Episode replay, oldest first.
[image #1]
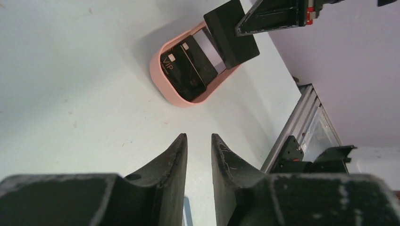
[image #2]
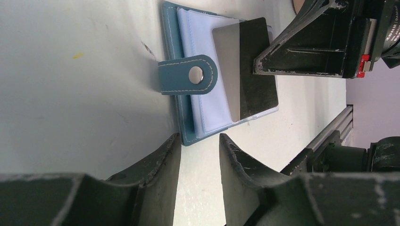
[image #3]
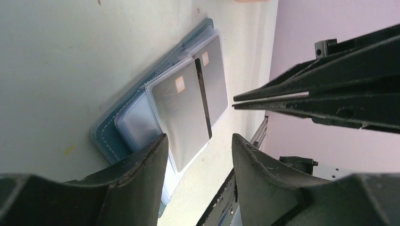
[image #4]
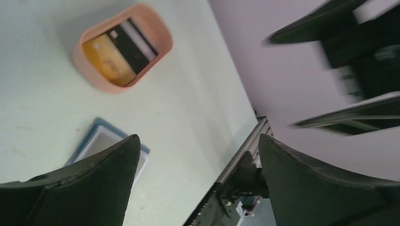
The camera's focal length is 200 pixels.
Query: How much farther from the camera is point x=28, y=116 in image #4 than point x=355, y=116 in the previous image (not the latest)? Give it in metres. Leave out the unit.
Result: 0.116
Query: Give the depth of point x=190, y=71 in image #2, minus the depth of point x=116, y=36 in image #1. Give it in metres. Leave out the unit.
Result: -0.163
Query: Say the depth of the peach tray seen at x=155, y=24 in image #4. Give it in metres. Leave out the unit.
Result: 0.408
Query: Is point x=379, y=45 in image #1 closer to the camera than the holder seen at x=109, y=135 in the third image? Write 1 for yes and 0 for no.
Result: 0
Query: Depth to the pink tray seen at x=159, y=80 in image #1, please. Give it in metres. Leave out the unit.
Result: 0.285
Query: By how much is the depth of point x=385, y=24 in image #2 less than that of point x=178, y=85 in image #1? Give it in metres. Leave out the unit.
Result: 0.152
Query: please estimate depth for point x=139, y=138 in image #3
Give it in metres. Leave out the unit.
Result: 0.122
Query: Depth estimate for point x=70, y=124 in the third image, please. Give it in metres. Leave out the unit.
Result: 0.092
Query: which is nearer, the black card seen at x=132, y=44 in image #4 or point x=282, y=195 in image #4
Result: point x=282, y=195 in image #4
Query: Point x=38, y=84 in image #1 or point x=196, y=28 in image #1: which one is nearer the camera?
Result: point x=38, y=84 in image #1
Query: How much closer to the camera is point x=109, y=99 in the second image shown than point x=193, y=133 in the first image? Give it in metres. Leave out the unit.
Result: 0.219
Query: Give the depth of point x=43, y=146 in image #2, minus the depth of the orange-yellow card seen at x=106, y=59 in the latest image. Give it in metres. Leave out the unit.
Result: -0.235
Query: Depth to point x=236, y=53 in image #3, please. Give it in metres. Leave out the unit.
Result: 0.306
